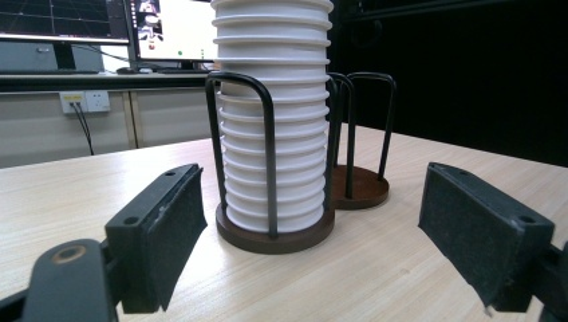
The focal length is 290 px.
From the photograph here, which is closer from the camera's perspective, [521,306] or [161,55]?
[521,306]

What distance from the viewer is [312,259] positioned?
21.8cm

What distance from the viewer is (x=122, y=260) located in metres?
0.07

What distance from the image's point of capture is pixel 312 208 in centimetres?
23.4

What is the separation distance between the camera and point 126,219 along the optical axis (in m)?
0.07

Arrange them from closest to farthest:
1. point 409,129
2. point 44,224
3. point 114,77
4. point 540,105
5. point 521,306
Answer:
point 521,306, point 44,224, point 540,105, point 409,129, point 114,77

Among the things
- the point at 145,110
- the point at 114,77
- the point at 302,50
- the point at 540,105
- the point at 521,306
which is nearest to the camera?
the point at 521,306

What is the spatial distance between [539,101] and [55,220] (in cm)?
86.3

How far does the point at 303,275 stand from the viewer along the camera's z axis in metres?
0.20

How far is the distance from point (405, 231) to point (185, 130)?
4.750ft

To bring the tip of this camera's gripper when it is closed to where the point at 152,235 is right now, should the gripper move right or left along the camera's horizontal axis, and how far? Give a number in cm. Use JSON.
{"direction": "left", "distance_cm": 4.1}

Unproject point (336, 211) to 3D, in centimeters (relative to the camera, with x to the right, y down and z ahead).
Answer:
(5.2, 4.9, 28.9)

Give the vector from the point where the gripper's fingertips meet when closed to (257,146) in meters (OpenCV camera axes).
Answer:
(-0.029, -0.018, 0.094)

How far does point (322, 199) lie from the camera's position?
0.25 metres

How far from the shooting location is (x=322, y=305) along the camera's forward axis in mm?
178

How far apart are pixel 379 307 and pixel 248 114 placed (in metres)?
0.15

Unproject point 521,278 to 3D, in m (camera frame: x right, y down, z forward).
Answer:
(0.055, 0.027, 0.067)

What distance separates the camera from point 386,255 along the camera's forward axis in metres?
0.22

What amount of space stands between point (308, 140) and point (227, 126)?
63 mm

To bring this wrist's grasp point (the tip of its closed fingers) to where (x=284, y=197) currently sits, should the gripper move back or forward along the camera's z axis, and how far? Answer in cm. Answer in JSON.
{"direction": "forward", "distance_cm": 10.6}

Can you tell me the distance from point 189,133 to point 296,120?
1457mm

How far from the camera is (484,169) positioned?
1.332ft

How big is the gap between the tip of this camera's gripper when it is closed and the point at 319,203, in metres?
0.13

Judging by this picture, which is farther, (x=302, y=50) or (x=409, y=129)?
(x=409, y=129)

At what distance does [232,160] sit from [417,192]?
22.3 cm

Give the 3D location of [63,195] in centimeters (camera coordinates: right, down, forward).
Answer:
(-24.2, 3.7, 31.6)

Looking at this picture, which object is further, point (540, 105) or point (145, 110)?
point (145, 110)
